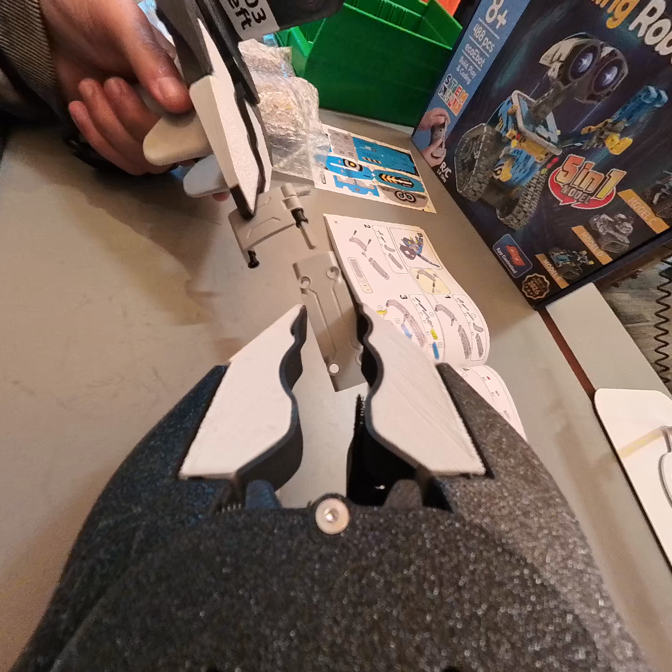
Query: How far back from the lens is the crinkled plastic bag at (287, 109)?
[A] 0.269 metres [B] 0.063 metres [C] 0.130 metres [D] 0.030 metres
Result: A
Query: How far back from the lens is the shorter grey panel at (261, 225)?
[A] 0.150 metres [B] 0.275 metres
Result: A
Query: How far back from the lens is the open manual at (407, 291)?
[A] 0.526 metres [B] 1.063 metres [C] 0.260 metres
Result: C
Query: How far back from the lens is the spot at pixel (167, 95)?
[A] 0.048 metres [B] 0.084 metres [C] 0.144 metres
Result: C
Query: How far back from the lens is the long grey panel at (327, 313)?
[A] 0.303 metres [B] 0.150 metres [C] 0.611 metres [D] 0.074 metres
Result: B
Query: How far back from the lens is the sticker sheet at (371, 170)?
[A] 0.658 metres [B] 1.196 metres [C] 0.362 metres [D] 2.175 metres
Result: C
